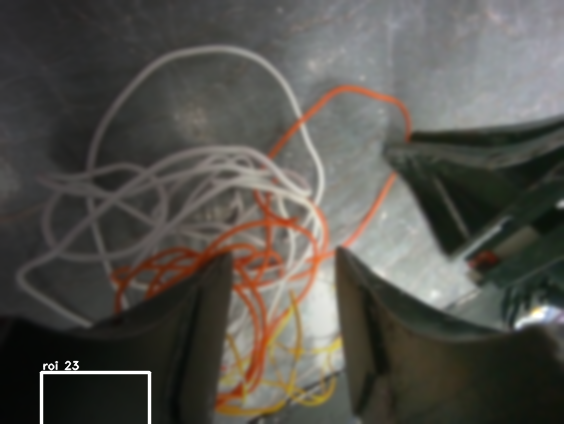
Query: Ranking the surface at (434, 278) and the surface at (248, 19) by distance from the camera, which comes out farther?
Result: the surface at (434, 278)
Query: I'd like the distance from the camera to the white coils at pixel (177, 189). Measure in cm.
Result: 16.2 centimeters
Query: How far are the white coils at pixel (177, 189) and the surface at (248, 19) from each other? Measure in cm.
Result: 8.5 centimeters
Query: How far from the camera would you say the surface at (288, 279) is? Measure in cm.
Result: 21.6 centimeters
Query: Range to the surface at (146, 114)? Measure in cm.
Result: 14.7 centimeters
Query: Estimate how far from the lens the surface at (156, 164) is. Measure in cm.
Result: 15.1 centimeters
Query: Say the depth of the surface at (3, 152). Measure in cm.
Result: 12.6 centimeters
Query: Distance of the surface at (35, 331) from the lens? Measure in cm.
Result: 3.8 centimeters
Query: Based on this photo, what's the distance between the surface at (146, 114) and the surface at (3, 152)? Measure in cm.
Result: 5.3 centimeters
